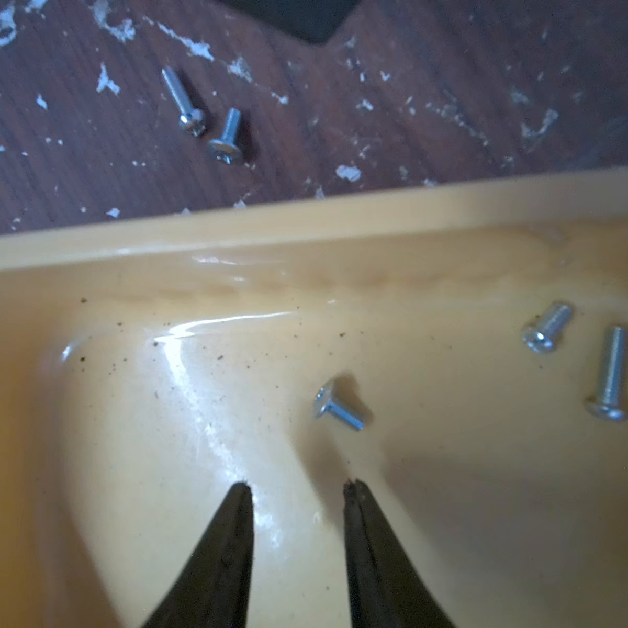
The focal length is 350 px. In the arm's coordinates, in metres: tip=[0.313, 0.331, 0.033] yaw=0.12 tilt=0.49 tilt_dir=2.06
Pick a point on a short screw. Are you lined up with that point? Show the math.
Short screw: at (541, 334)
Spot straight below the gripper: (306, 470)
Offset right in the image ~ 0.067 m
Offset up in the image ~ 0.044 m
Image right, in the arm's axes = (cos(yaw), sin(yaw)) = (cos(0.12), sin(0.12)) = (0.993, 0.120)
Image up, in the arm's axes = (-sin(yaw), cos(yaw)) = (-0.120, 0.993)
Move = offset right * image right + offset up * image up = 0.067 * (0.993, 0.120) + 0.044 * (-0.120, 0.993) = (0.061, 0.052) m
Goal = tip + move = (0.313, 0.331) + (0.061, 0.052) = (0.374, 0.383) m
Distance to move = sqrt(0.061**2 + 0.052**2) = 0.080 m
Lined up (within 0.02 m)? 0.080 >= 0.02, so no
